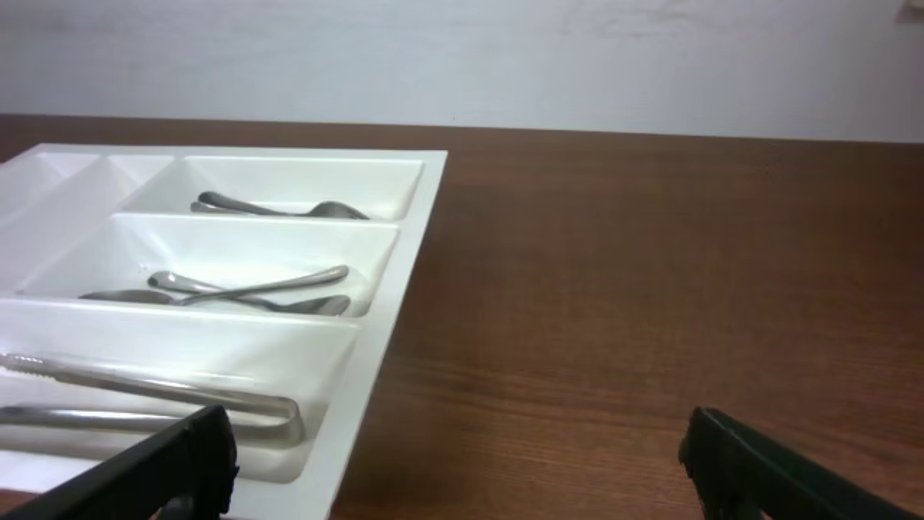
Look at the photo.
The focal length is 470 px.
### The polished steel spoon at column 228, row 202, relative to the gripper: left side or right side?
left

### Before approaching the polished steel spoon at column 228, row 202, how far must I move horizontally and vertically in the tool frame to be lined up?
left 22.5 centimetres / down 6.8 centimetres

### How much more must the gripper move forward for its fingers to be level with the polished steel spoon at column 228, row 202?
36.0 centimetres

